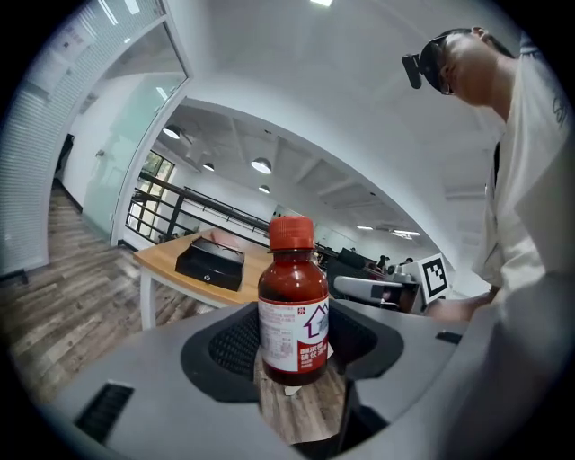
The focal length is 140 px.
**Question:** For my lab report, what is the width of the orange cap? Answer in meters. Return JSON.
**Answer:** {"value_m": 0.031}

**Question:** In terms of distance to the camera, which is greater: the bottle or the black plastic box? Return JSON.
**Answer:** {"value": "black plastic box"}

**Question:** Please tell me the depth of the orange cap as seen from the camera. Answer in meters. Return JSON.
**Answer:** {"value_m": 0.093}

